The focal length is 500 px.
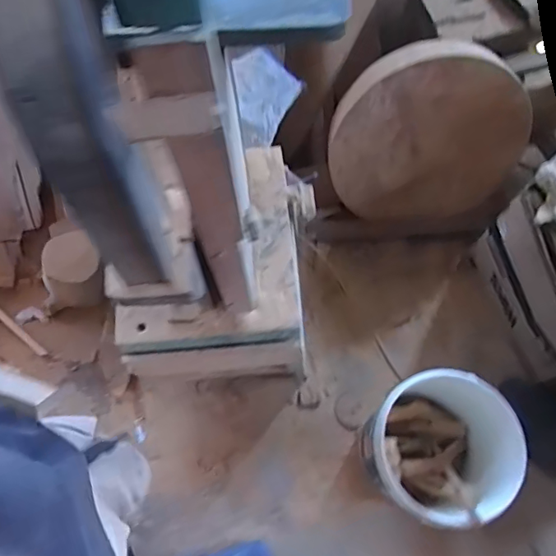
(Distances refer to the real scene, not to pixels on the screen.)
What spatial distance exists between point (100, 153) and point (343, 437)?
3.828 ft

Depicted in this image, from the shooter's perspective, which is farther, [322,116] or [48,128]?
[322,116]

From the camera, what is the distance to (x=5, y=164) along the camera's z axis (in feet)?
4.72

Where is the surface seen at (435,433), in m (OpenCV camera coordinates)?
(0.403, 0.396, 1.269)

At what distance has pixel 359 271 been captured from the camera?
1.53 metres

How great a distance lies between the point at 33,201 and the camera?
4.836 ft

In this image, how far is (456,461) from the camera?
1.25m

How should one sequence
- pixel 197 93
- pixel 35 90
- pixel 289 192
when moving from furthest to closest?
1. pixel 289 192
2. pixel 197 93
3. pixel 35 90

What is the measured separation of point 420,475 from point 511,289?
57.3 centimetres

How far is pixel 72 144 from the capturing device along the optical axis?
12.09 inches

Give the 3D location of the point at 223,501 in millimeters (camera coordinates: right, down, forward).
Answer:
(-143, 583, 1297)

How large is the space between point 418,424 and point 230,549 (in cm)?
55.2

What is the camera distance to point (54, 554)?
36.9 centimetres

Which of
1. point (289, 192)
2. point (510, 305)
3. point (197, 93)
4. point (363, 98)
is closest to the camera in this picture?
point (197, 93)

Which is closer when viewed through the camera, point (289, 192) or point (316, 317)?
point (289, 192)

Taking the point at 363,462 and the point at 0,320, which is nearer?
the point at 363,462

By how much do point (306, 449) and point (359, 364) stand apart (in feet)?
0.91

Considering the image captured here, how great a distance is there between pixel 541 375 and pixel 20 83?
4.480 feet

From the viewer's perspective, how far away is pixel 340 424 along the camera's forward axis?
1348 mm

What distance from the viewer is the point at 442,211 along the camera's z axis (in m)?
1.45

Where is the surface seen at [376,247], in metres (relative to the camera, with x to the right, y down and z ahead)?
(0.305, -0.093, 1.539)

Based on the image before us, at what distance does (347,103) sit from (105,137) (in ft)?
3.53

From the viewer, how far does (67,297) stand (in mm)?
1423
